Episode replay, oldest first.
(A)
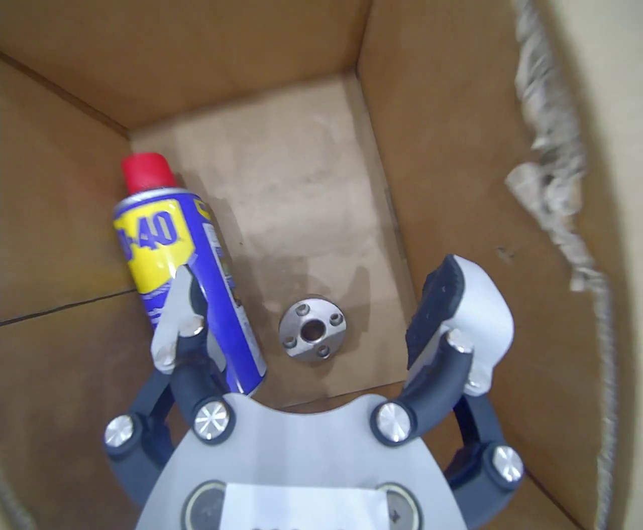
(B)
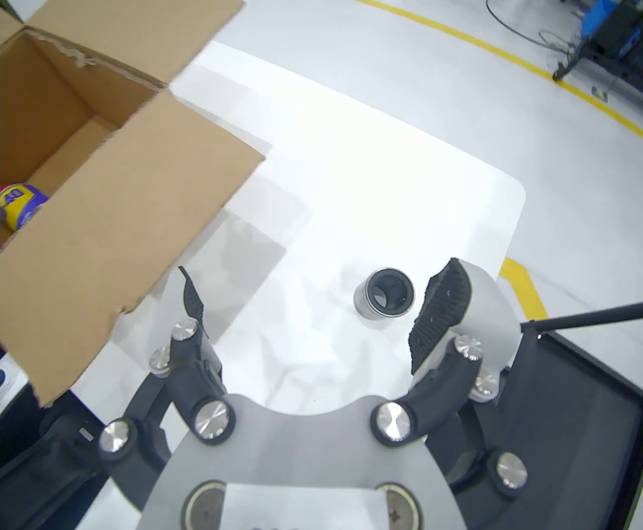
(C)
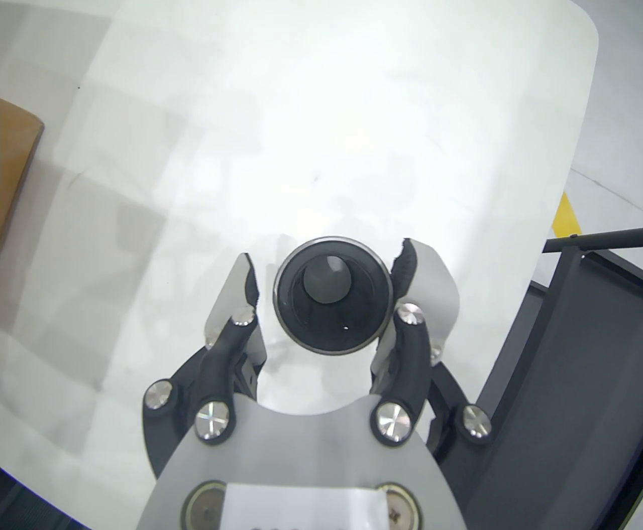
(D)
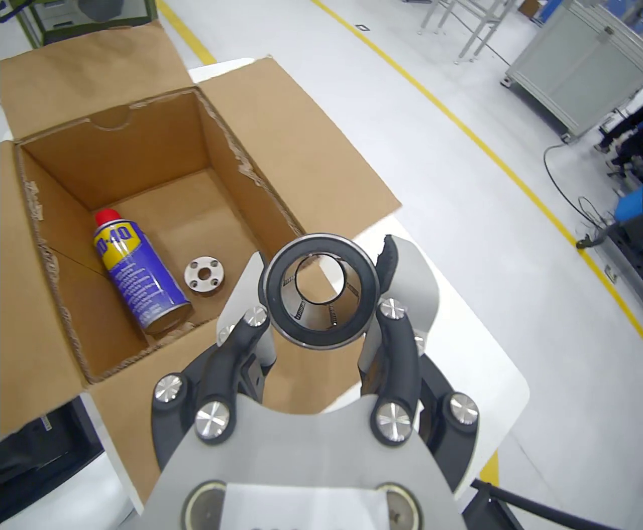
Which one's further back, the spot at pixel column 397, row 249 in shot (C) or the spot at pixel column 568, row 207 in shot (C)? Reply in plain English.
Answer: The spot at pixel column 568, row 207 in shot (C).
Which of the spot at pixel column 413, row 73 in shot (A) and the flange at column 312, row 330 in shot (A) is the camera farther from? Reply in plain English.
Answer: My answer is the flange at column 312, row 330 in shot (A).
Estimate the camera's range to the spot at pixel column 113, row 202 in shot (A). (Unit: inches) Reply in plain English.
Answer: It's about 6.7 inches away.
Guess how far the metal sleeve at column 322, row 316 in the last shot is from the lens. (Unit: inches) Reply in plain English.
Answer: It's 4.4 inches away.
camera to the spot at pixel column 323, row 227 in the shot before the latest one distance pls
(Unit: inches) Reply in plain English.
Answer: Roughly 6.6 inches from the viewpoint.
